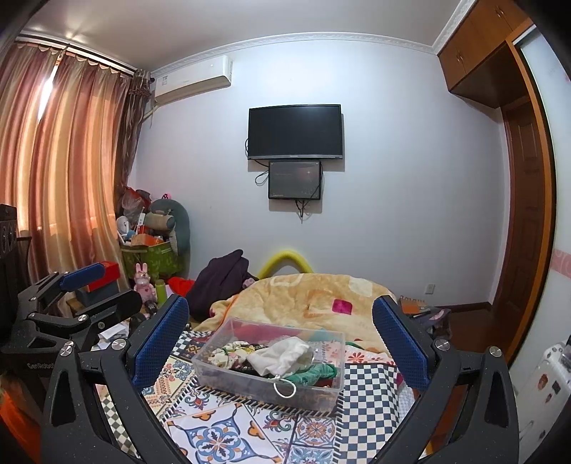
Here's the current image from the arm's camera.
Compute the depth of the yellow blanket at (x=314, y=296) in camera coordinates. Use feet.
Estimated at 3.0 feet.
Camera-to-dark garment at (x=221, y=282) range (feet)?
3.4 feet, roughly.
camera to the white cloth pouch at (x=282, y=355) distance pls
Use feet.
It's about 1.0 feet away.
Depth to the floral scrunchie at (x=230, y=352), please. Use feet.
Approximately 1.2 feet.
Distance of the green scrunchie at (x=314, y=373) from the lens (feet)?
It's about 0.9 feet away.
Camera distance of the spot at pixel (x=390, y=246) (feet)?
Around 5.2 feet.
The spot at pixel (x=339, y=229) — depth (feet)?
About 5.4 feet from the camera.
How far is the spot at pixel (x=317, y=203) from where the picture was taken (feet)?
Approximately 5.4 feet.
